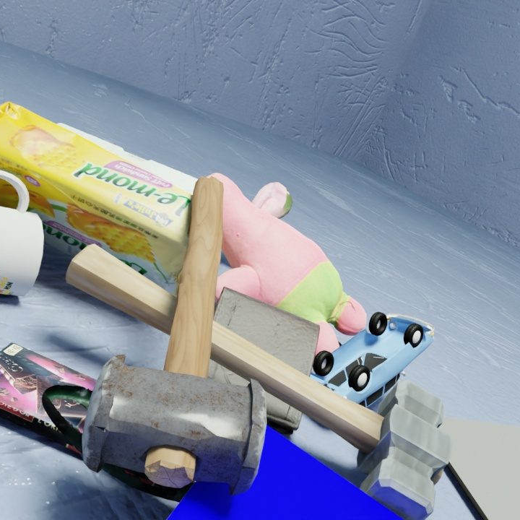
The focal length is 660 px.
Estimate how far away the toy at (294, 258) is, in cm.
70.2
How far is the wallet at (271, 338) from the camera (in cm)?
57.8
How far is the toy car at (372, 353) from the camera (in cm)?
63.1
